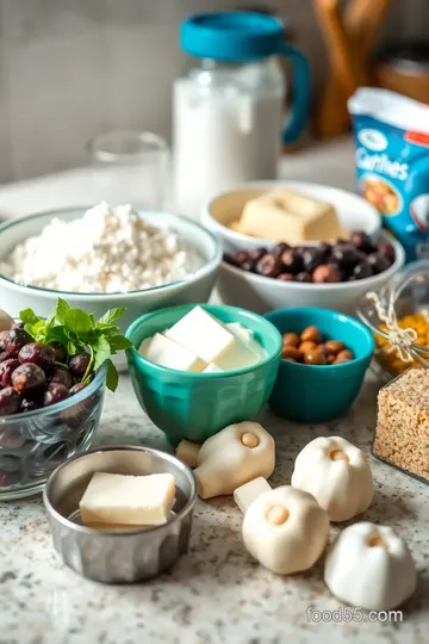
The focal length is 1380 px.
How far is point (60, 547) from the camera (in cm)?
90.7
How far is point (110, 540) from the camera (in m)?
0.879
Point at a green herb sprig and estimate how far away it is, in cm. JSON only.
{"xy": [80, 335], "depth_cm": 97.8}
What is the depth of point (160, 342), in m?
1.019
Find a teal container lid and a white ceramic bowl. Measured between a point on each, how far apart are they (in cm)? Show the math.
Teal container lid: at (231, 36), depth ≈ 130.6 cm
White ceramic bowl: at (298, 291), depth ≈ 113.1 cm
Offset across the image ≈ 25.1 cm
Depth offset = 130.6 − 113.1 = 17.5 cm
Straight-line distance = √(offset across the image² + depth offset²) = √(25.1² + 17.5²) = 30.6 cm
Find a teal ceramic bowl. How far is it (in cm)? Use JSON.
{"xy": [201, 390], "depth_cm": 98.2}
